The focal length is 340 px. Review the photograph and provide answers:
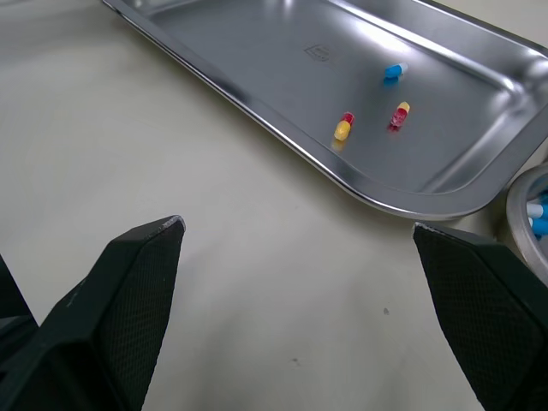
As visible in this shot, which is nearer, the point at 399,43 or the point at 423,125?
the point at 423,125

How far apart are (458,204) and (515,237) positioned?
0.081ft

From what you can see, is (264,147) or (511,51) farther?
(511,51)

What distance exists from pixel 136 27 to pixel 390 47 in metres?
0.197

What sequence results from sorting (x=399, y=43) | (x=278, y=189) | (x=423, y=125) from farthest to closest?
(x=399, y=43) → (x=423, y=125) → (x=278, y=189)

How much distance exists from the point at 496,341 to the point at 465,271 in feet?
0.051

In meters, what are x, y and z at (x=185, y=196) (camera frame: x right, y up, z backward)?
(-0.043, 0.006, -0.164)

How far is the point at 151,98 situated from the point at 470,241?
7.65 inches

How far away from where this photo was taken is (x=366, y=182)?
0.473 feet

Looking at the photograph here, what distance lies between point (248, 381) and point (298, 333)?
0.025 meters

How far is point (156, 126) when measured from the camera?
0.632 ft

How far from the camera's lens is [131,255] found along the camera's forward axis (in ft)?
0.229

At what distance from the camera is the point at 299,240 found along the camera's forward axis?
6.01 inches

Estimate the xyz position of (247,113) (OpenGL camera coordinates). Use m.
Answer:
(-0.014, 0.049, -0.172)

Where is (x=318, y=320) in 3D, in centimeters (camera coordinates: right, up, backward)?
(1.8, -4.4, -13.1)

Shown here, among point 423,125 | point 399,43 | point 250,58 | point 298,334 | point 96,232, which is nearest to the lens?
point 298,334

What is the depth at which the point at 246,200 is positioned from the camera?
16.4 cm

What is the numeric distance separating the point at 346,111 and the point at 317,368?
156 millimetres

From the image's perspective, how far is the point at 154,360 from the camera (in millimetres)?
77

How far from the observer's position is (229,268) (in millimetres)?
142

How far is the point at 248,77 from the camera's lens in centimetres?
22.8

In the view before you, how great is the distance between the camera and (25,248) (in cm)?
14.1

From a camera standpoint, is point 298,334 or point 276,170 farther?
point 276,170
